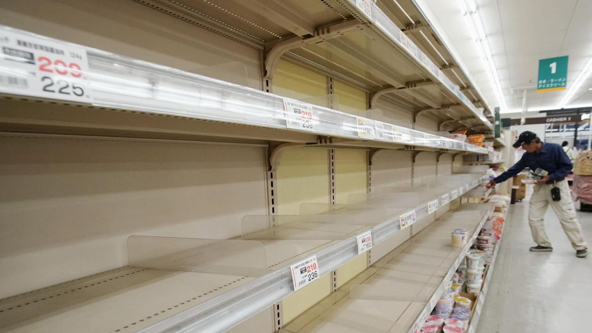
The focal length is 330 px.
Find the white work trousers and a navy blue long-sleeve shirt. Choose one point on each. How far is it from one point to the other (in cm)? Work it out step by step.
White work trousers: at (559, 211), depth ~ 388.4 cm
Navy blue long-sleeve shirt: at (542, 161), depth ~ 386.6 cm
Offset in the image plane ~ 62.0 cm
Depth offset = 388.4 - 386.6 = 1.8 cm
Total distance = sqrt(offset in the image plane**2 + depth offset**2) = sqrt(62.0**2 + 1.8**2) = 62.0 cm
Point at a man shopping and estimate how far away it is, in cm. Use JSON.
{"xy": [547, 191], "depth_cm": 394.8}
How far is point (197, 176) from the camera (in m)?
1.439
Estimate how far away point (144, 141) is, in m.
1.307
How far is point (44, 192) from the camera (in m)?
1.143
